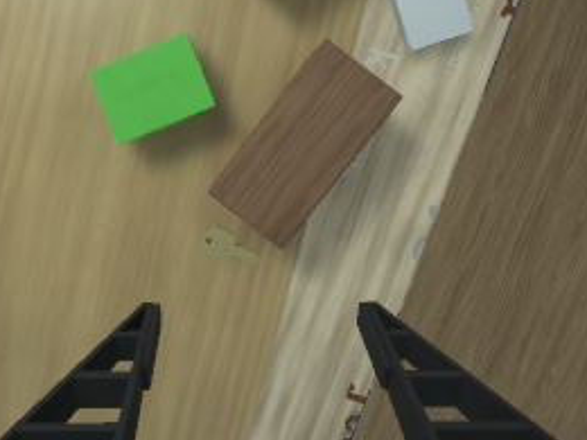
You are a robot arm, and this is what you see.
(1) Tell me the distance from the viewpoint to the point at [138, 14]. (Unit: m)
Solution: 0.231 m.
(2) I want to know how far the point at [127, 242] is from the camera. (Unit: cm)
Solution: 26.2 cm.
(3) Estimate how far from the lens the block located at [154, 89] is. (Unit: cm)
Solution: 21.8 cm.
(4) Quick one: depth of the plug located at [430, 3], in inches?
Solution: 9.7 in.
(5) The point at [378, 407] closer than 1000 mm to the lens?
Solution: No.
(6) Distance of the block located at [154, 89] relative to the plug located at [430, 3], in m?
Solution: 0.166 m.
